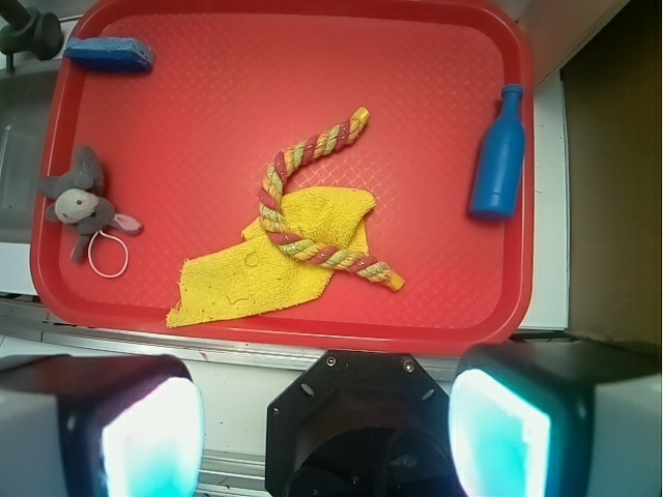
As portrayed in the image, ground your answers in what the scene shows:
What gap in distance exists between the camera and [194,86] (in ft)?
0.966

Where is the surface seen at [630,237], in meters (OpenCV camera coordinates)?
(0.214, -0.011, 0.213)

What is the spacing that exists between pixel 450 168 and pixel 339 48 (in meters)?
0.142

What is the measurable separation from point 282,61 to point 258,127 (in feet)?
0.210

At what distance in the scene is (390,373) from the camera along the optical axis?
258mm

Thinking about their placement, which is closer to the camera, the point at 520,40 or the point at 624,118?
the point at 624,118

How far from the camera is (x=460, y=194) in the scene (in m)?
0.279

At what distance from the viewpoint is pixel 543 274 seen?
0.275 metres

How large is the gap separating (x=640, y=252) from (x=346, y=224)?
0.652ft

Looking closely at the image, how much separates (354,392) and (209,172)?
210mm

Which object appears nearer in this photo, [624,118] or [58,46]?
[624,118]

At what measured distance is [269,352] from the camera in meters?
0.275

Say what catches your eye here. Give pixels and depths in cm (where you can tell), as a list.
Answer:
- multicolored rope (271, 203)
- yellow cloth (259, 275): 26.9 cm
- grey plush mouse (83, 203): 25.3 cm
- red tray (414, 186): 28.0 cm
- blue sponge (110, 53): 27.9 cm
- blue bottle (497, 156): 25.4 cm

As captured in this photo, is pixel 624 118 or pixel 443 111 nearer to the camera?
pixel 624 118

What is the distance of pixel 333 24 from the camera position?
11.54 inches

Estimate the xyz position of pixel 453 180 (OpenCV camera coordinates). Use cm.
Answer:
(11.4, -6.0, 27.9)

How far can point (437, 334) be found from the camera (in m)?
0.268

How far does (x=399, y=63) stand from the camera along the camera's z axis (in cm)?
28.8
